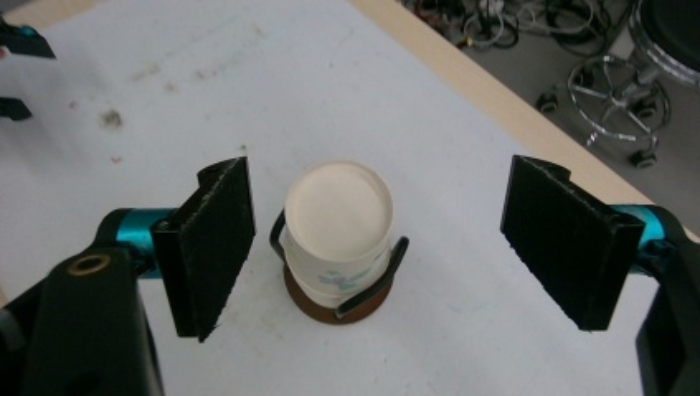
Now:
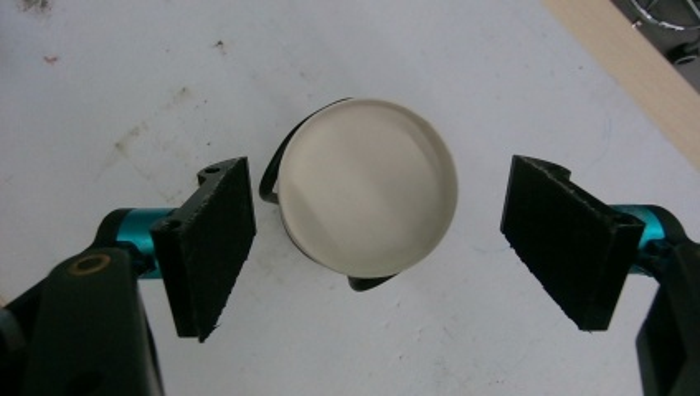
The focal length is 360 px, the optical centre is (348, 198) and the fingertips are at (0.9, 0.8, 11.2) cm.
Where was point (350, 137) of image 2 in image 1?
[329, 185]
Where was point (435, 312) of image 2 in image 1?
[419, 367]
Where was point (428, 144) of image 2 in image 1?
[380, 191]
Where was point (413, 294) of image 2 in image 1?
[398, 349]
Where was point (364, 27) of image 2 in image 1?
[353, 134]
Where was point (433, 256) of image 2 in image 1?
[412, 313]
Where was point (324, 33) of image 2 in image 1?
[322, 139]
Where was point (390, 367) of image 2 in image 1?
out of view
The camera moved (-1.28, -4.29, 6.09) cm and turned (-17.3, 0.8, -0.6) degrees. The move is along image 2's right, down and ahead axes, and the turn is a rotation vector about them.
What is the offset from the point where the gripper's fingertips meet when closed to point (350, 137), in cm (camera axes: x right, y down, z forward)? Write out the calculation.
Match in image 1: (329, 185)
Lens distortion: small
Without the rotation = (329, 185) rotated by (17.3, -0.8, 0.6) degrees = (323, 71)
Shift in y = 71 − 137 = -66 px
Pixels from centre = 71 − 198 = -127 px
Depth = (focal length × move down − pixels from centre × move ahead) / shift = (360 × (-4.29) − (-127) × 6.09) / (-66) = (-1544.4 − (-773.43)) / (-66) = -770.97 / (-66) = 11.7 cm
Right of the camera = (x − centre x) × depth / focal length = (350 − 348) × 11.7 / 360 = 0.1 cm
Down from the camera = (y − centre y) × depth / focal length = (137 − 198) × 11.7 / 360 = -2.0 cm
From the fingertips = (right, down, depth) − fingertips = (0.1, -2.0, 11.7) − (0.9, 0.8, 11.2) = (-0.8, -2.8, 0.5) cm
Would closing now pinch that exact spot? no
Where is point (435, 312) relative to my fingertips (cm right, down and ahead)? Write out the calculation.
Match in image 1: (419, 367)
Lens distortion: small
Without the rotation = (419, 367) rotated by (17.3, -0.8, 0.6) degrees = (407, 248)
Shift in y = 248 − 312 = -64 px
Pixels from centre = 248 − 198 = 50 px
Depth = (focal length × move down − pixels from centre × move ahead) / shift = (360 × (-4.29) − 50 × 6.09) / (-64) = (-1544.4 − 304.5) / (-64) = -1848.9 / (-64) = 28.9 cm
Right of the camera = (x − centre x) × depth / focal length = (435 − 348) × 28.9 / 360 = 7.0 cm
Down from the camera = (y − centre y) × depth / focal length = (312 − 198) × 28.9 / 360 = 9.2 cm
From the fingertips = (right, down, depth) − fingertips = (7.0, 9.2, 28.9) − (0.9, 0.8, 11.2) = (6.1, 8.4, 17.7) cm
Would closing now pinch that exact spot? no
